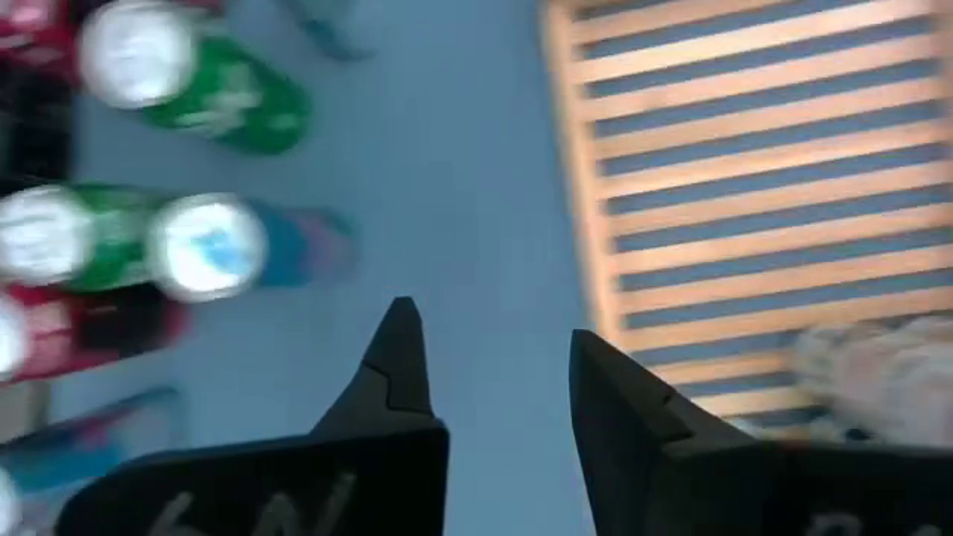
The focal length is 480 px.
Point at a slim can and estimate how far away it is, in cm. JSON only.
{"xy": [233, 244], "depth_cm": 23.1}
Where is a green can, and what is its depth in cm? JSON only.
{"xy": [164, 67], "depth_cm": 24.2}
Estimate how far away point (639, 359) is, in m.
0.336
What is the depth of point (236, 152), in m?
0.369
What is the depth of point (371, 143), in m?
0.356
